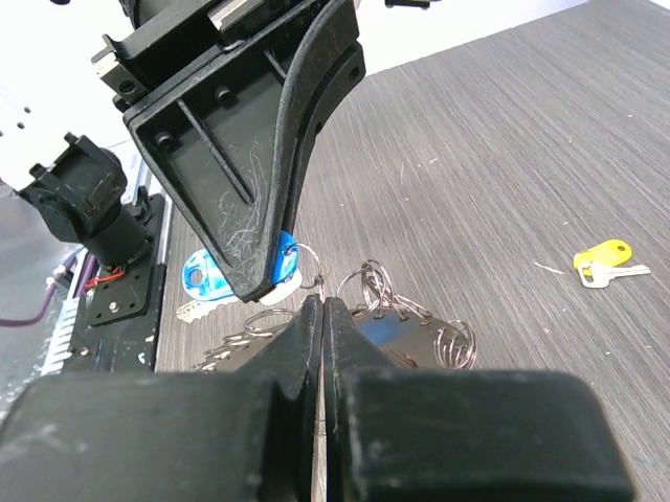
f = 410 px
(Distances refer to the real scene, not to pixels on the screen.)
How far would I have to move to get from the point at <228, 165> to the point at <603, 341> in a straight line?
My estimate is 11.9 inches.
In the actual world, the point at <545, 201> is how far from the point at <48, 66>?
Approximately 27.9 inches.
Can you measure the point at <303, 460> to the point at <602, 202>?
roughly 16.7 inches
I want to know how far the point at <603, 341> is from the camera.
12.1 inches or so.
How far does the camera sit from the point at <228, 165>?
Maybe 6.2 inches.
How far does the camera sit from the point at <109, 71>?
5.6 inches from the camera.
